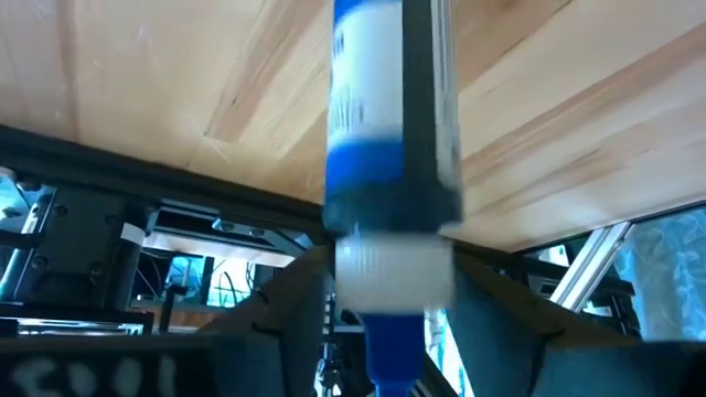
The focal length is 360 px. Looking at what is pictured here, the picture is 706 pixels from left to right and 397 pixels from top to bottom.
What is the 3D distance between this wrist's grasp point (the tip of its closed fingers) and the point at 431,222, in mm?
32

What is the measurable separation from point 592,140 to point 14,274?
299 millimetres

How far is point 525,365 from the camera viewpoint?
66 mm

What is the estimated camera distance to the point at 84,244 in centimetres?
17.9

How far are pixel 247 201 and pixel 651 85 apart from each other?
22.2 centimetres

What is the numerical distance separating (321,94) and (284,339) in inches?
4.79

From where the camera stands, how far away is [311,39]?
0.432 ft

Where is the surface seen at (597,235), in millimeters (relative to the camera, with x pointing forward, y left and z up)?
(308, -210, -29)

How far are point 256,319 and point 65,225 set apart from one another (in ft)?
0.56

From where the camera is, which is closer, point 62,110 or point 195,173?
point 62,110

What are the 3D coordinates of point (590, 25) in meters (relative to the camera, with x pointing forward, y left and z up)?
(0.125, -0.083, 0.063)

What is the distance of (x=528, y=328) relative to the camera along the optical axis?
6.4 centimetres

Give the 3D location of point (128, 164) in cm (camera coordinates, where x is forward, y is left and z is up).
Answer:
(20.1, 12.9, 2.1)

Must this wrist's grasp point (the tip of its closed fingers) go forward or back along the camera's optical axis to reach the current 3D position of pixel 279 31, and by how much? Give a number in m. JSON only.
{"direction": "forward", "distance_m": 0.019}

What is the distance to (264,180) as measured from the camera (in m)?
0.23

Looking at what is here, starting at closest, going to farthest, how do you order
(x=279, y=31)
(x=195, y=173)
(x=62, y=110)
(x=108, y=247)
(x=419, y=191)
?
1. (x=419, y=191)
2. (x=279, y=31)
3. (x=62, y=110)
4. (x=108, y=247)
5. (x=195, y=173)

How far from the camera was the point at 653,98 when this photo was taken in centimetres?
16.0

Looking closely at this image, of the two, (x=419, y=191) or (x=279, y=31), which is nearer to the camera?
(x=419, y=191)

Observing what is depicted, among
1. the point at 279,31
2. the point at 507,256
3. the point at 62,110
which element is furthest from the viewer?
the point at 507,256

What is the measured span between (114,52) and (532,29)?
157 mm

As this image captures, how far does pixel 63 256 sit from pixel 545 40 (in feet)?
0.77

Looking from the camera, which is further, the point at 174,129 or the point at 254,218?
the point at 254,218

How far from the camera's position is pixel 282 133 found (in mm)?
185

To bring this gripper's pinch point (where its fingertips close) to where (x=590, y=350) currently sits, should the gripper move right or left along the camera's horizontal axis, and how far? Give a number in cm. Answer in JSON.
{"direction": "right", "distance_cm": 2.4}

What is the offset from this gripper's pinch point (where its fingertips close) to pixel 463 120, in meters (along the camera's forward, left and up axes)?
(0.066, -0.043, 0.059)

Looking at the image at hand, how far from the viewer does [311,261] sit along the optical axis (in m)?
0.09

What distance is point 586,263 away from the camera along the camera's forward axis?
0.31 m
